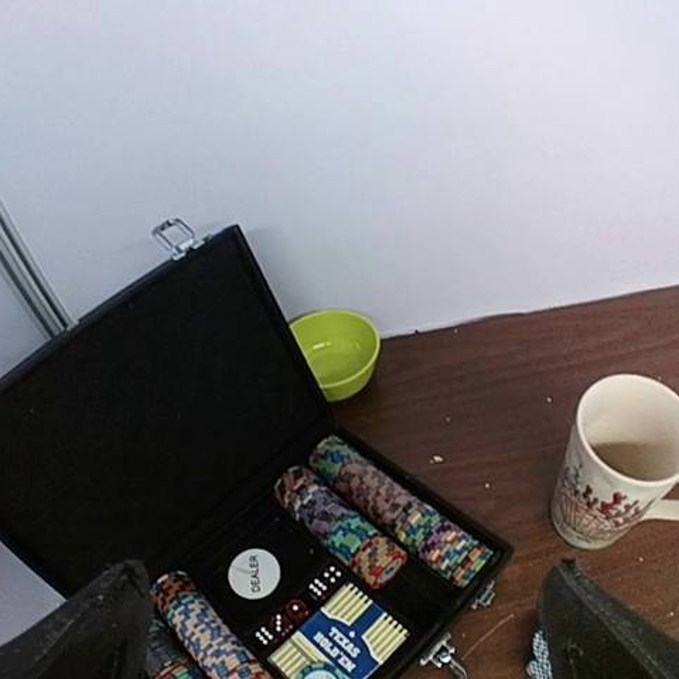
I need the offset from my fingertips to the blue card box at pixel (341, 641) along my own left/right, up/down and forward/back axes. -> Head 0.2 centimeters to the left, 24.0 centimeters down and 13.0 centimeters forward.
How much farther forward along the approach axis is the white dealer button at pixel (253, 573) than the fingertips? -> That'd be 19.9 centimeters.
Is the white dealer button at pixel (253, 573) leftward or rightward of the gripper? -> Should be left.
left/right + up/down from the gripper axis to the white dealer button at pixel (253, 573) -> To line the gripper up with the white dealer button at pixel (253, 573) in its own frame, it should move 7.9 centimeters to the left and 24.6 centimeters down.
